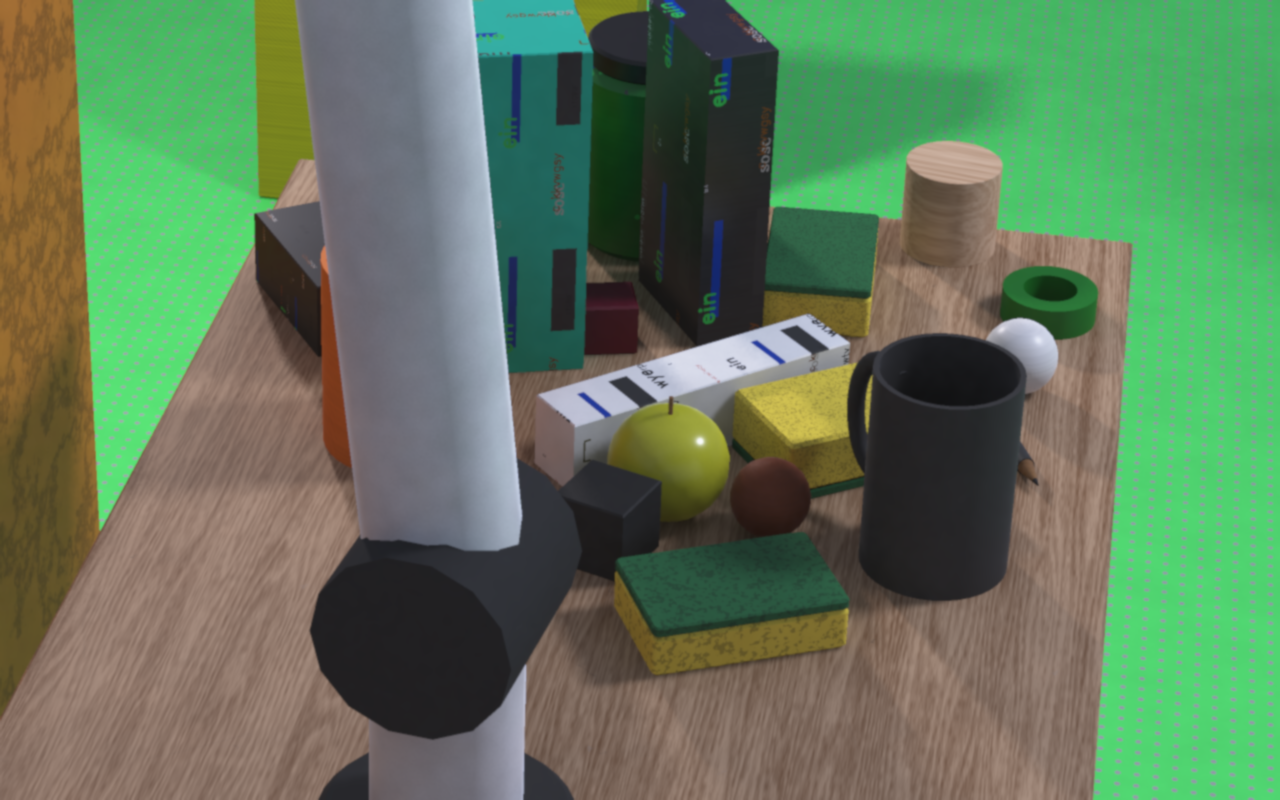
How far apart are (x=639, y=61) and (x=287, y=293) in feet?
0.81

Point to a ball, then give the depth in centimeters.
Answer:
(770, 497), 184.3 centimeters

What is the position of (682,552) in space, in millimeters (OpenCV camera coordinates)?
(22, 78, 1801)

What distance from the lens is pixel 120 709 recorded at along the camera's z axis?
1717 mm

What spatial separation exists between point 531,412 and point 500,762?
44.4 centimetres

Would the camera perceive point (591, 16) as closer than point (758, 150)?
No

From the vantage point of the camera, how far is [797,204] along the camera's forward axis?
13.252 ft

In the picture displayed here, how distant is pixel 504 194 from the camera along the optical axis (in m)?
1.95

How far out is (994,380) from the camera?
1831mm

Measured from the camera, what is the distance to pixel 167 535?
6.078 ft

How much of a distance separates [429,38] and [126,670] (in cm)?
48.3

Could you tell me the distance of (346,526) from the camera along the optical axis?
1866mm

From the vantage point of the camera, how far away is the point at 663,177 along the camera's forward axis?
2.05 metres

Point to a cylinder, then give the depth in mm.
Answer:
[950, 203], 2118 mm

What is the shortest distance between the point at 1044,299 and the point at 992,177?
0.08 meters

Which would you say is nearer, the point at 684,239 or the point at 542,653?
the point at 542,653

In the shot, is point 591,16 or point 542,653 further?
point 591,16

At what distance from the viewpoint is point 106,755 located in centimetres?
168.4

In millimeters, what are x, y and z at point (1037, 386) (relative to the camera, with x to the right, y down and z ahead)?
(224, -8, 1995)
